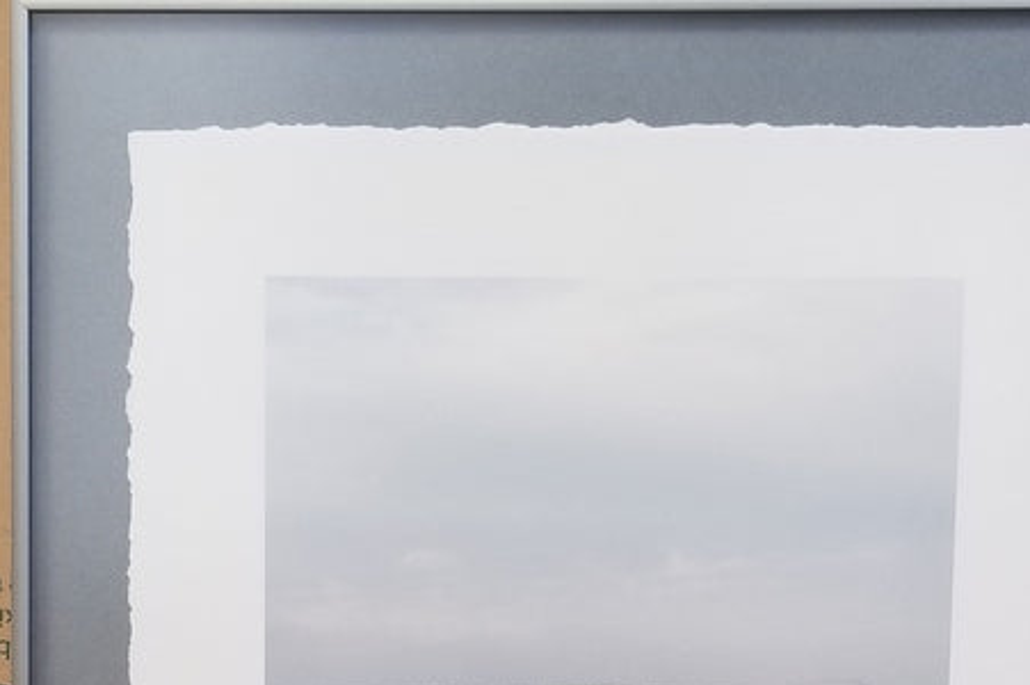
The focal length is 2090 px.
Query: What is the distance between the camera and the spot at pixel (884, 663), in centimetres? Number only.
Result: 87.5
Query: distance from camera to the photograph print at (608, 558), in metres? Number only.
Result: 0.882
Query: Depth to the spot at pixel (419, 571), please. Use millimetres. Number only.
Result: 888
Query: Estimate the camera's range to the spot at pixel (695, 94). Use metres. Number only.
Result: 0.867
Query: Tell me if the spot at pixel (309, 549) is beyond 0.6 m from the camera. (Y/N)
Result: Y
